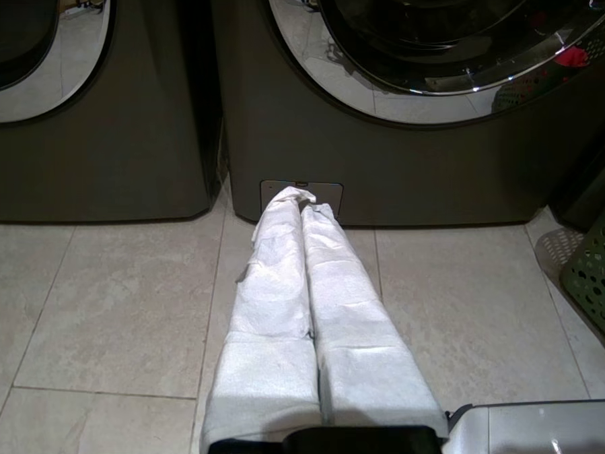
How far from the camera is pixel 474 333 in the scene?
0.848 m

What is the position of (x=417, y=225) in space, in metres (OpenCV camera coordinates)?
(0.248, -0.003, 0.993)

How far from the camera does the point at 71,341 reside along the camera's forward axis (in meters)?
0.803

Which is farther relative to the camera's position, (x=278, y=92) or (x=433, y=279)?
(x=433, y=279)

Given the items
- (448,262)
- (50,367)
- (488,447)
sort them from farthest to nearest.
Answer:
(448,262), (50,367), (488,447)

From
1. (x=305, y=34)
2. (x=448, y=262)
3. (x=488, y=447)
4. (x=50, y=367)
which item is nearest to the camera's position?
(x=488, y=447)

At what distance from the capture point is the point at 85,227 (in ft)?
3.190

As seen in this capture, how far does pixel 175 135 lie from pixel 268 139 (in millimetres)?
177

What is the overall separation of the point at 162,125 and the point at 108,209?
27.3 cm

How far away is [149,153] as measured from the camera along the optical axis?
825mm

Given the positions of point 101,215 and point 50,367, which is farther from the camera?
point 101,215

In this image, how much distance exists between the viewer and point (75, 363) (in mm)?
777

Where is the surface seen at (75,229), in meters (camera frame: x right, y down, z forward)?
(-0.524, 0.004, 0.970)

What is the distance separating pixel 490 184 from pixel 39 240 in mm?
964

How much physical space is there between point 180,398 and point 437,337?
0.477 metres

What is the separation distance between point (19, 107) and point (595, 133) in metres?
0.985

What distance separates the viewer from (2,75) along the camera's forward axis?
2.218ft

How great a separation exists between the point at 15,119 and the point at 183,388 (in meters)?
0.556

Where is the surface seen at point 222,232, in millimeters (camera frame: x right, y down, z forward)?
(-175, 11, 942)

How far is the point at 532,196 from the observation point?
0.917 metres

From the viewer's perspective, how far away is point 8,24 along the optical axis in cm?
64.4

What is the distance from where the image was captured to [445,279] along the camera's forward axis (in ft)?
3.005

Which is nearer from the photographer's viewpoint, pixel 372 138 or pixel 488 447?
pixel 488 447
